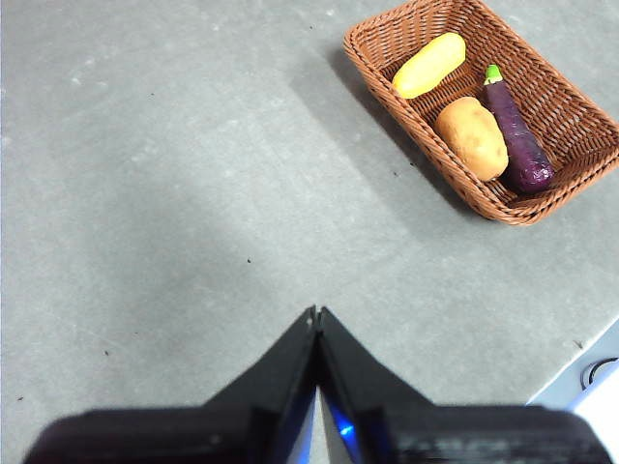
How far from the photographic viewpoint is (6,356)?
1.226ft

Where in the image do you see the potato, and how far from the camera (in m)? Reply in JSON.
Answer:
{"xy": [471, 138], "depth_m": 0.444}

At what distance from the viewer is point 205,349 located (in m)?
0.390

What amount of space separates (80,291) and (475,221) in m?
0.396

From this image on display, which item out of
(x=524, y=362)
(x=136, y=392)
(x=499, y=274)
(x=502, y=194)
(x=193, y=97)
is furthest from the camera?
(x=193, y=97)

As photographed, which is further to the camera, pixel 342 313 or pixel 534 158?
pixel 534 158

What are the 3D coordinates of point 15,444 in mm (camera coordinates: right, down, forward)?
(-238, 167, 345)

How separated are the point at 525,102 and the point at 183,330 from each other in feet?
1.465

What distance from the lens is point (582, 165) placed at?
0.450 metres

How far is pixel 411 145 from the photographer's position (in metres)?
0.508

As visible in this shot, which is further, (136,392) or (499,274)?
(499,274)

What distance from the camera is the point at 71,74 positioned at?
515mm

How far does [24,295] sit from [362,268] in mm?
312

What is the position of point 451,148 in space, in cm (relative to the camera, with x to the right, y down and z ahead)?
(14.1, -8.9, 46.1)

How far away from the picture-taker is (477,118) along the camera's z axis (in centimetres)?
45.4

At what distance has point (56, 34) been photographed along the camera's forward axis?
0.542 metres

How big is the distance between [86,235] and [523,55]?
500mm

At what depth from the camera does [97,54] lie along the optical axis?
53.2 centimetres

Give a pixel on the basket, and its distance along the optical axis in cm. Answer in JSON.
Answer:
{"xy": [580, 145], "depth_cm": 47.6}
